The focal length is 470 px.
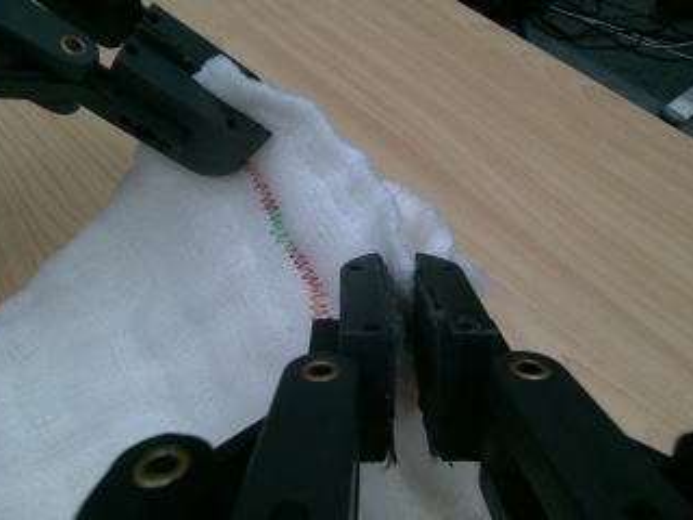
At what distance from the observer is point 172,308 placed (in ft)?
0.444

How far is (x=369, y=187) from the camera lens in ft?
0.357

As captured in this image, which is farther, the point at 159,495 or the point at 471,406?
the point at 471,406

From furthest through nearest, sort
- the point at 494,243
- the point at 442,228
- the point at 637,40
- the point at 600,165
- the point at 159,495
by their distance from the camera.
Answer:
the point at 637,40 → the point at 600,165 → the point at 494,243 → the point at 442,228 → the point at 159,495

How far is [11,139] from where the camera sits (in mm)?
240

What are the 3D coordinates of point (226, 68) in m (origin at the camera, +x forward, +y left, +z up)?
(0.118, 0.030, 0.048)

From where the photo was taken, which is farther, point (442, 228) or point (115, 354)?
point (115, 354)

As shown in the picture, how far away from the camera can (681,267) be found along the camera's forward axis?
0.224m

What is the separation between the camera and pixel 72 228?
21.3cm

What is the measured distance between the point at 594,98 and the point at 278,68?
200mm

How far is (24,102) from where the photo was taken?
25.5 cm

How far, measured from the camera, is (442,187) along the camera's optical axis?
242 millimetres

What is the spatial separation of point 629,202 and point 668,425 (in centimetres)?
11.8

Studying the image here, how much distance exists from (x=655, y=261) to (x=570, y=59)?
154.4cm

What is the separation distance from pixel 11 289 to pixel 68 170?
0.219 ft

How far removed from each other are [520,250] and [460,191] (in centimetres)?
4.3

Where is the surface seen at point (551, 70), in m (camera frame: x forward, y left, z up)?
(0.307, -0.136, 0.126)

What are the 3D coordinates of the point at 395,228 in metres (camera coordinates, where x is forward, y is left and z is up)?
(0.103, -0.011, 0.007)

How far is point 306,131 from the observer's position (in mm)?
118

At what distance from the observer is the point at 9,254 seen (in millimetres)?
203

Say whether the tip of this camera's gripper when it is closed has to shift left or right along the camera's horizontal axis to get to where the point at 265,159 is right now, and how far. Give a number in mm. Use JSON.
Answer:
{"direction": "left", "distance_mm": 32}

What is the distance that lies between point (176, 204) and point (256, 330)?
50 mm

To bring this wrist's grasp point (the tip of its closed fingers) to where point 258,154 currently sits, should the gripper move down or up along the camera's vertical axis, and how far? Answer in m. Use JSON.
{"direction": "up", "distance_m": 0.033}

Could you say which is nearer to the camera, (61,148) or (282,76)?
(61,148)

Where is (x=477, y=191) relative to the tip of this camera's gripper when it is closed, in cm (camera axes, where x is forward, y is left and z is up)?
(13.0, -5.6, 4.2)

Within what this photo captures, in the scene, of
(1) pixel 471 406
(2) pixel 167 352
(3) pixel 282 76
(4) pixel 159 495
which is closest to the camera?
(4) pixel 159 495

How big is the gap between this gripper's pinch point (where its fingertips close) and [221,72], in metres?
0.068
